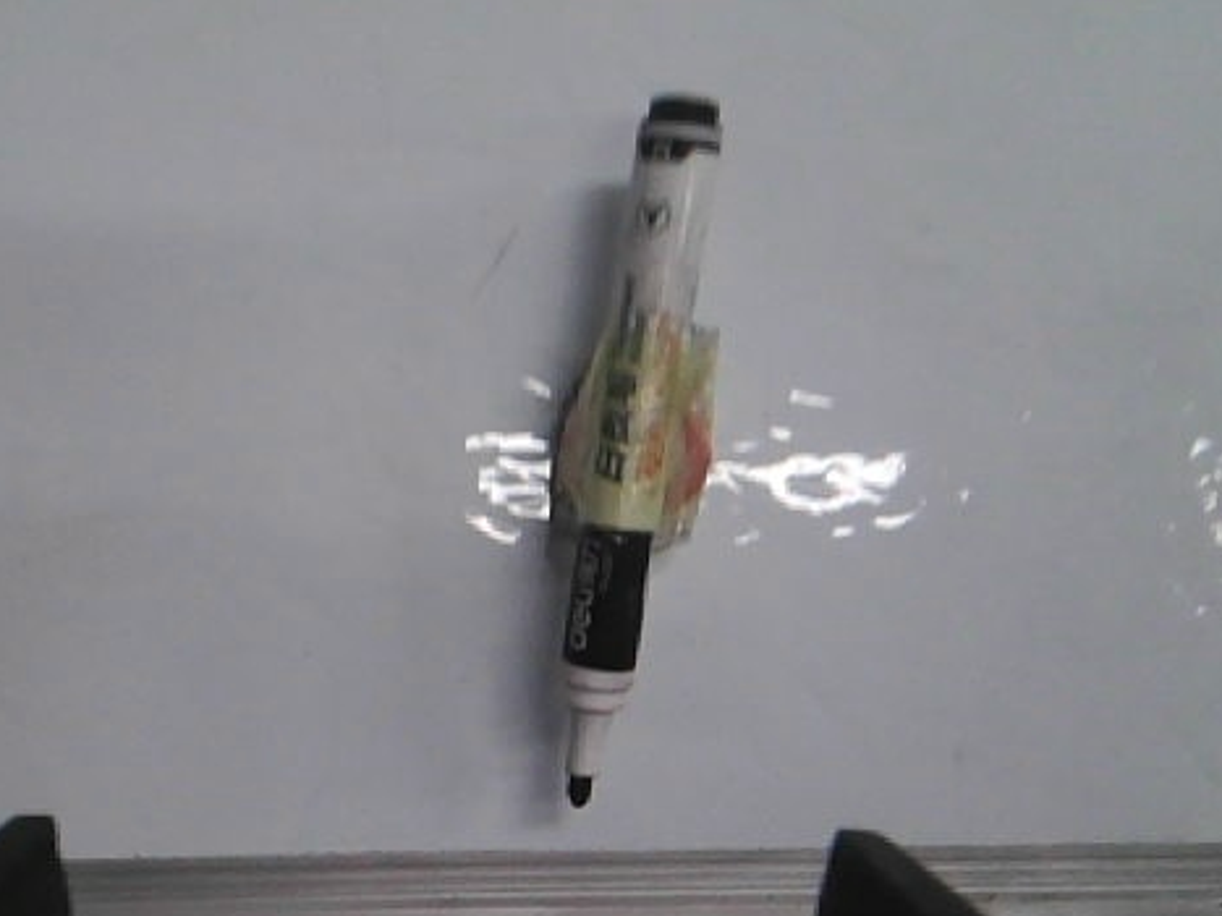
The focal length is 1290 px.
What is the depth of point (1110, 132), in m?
0.251
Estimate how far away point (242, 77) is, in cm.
23.7
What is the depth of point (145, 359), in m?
0.242
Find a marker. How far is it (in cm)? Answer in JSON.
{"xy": [621, 495], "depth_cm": 23.5}
